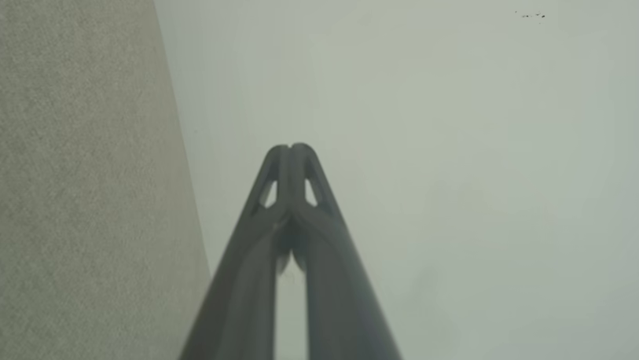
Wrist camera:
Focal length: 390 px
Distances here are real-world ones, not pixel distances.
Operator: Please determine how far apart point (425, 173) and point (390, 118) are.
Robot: ~15.3cm
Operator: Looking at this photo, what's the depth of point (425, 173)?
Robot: The camera is 76.1cm from point (425, 173).
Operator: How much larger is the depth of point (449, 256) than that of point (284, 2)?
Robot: That's about 40.0cm.
